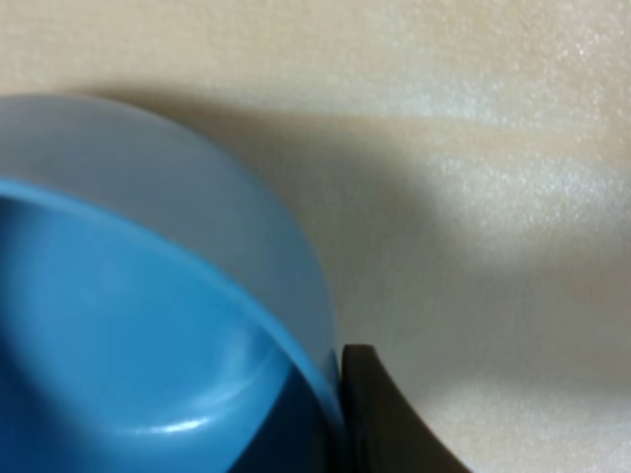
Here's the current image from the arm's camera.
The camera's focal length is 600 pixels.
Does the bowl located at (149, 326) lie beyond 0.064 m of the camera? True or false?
true

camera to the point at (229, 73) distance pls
0.126 m

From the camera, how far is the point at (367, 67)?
0.126 m

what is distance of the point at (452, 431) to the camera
0.178 m

